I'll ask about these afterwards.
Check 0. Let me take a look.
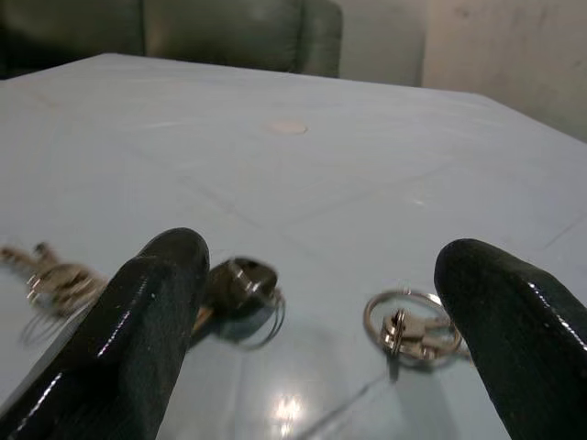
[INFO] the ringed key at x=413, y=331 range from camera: 17 cm
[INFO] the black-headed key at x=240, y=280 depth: 17 cm
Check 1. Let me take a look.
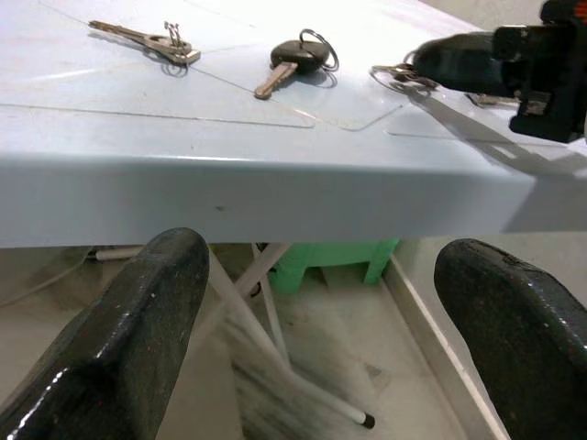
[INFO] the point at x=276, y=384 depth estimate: 83 cm
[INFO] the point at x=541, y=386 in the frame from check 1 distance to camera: 6 cm
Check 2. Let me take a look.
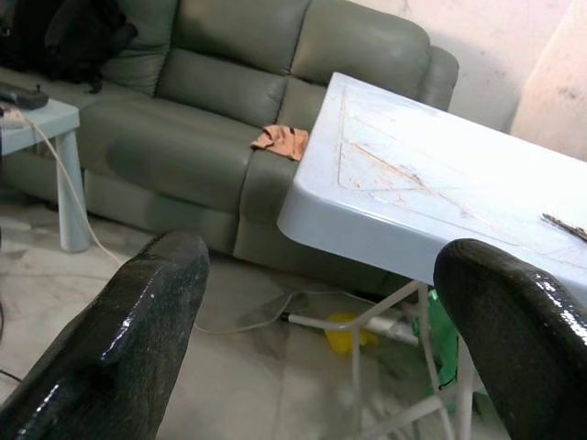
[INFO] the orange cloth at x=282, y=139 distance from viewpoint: 119 cm
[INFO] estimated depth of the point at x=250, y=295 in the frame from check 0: 17 cm
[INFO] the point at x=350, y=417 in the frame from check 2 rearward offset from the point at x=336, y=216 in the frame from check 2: 64 cm
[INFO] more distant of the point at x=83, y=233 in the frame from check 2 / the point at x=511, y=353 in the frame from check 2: the point at x=83, y=233 in the frame from check 2
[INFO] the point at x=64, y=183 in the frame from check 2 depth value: 101 cm
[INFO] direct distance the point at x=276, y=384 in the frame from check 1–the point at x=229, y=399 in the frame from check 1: 11 cm
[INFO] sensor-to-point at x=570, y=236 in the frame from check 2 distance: 39 cm
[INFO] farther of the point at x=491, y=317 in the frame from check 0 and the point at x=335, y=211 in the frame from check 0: the point at x=335, y=211 in the frame from check 0
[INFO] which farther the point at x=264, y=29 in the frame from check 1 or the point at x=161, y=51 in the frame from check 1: the point at x=264, y=29 in the frame from check 1
